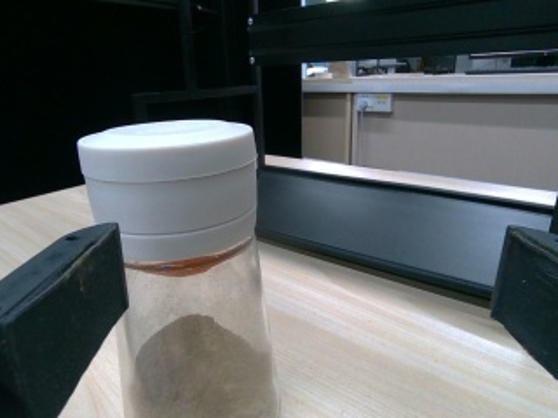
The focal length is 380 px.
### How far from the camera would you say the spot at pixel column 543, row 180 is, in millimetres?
approximately 1457 mm

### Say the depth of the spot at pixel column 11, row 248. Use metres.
approximately 0.410 m

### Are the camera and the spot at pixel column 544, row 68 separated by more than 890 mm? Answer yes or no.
yes

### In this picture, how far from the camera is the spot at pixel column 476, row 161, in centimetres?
approximately 159.1 cm

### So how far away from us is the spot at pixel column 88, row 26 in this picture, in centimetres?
approximately 123.4 cm

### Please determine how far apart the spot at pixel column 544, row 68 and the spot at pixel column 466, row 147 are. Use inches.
approximately 17.2 in

